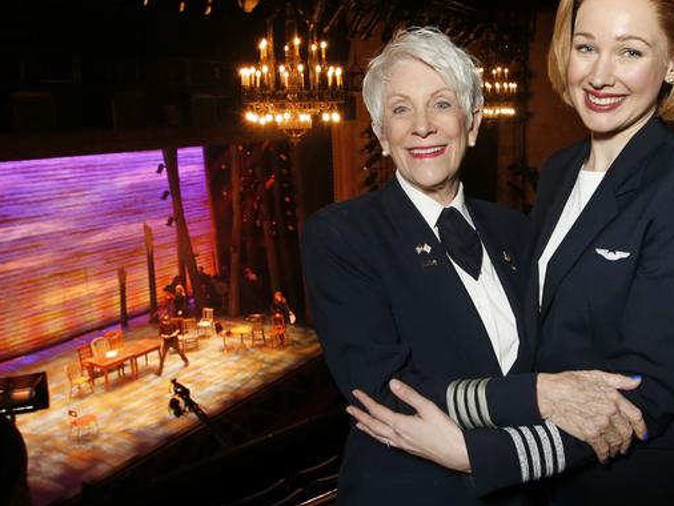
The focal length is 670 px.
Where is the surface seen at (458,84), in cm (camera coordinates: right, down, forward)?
(29, -39, 155)

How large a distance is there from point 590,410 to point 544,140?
36.7 ft

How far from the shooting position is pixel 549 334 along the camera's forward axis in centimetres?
143

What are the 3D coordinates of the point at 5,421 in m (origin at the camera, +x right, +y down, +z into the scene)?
(-3.16, 1.61, 6.38)

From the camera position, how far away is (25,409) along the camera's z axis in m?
7.44

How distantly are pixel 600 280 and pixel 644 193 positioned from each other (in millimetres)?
192

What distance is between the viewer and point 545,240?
1.58 metres

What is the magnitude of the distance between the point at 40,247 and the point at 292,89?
7.23 metres

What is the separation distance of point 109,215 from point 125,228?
0.48m

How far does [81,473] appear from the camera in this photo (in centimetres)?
765

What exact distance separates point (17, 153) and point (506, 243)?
6726 millimetres

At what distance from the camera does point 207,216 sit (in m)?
13.9

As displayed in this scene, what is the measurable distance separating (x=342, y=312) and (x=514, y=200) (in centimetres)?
1132

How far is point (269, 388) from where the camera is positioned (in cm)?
982

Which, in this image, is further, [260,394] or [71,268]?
[71,268]

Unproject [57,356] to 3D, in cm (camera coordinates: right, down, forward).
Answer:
(-493, 182, 1179)

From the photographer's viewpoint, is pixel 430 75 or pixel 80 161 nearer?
pixel 430 75

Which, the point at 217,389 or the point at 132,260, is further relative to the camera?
the point at 132,260

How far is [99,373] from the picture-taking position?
1008 cm

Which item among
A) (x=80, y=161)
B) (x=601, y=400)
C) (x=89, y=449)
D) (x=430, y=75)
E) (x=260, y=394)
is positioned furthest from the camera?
(x=80, y=161)

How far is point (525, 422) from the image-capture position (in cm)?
127

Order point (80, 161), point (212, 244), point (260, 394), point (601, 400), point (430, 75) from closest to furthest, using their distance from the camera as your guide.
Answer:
point (601, 400)
point (430, 75)
point (260, 394)
point (80, 161)
point (212, 244)

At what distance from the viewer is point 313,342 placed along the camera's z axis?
11.6 meters
